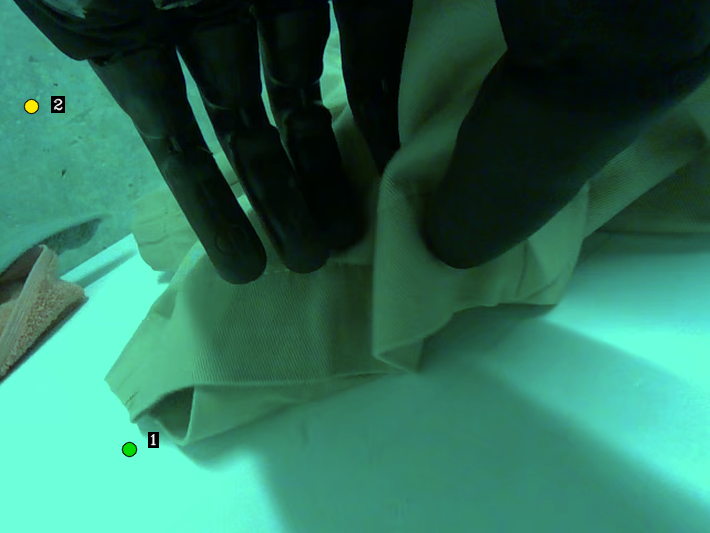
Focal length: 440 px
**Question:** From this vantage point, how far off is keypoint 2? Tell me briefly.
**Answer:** Maybe 48.5 centimetres.

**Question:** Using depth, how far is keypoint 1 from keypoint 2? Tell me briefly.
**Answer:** roughly 49.6 centimetres

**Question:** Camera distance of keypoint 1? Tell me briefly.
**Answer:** 16.2 centimetres from the camera.

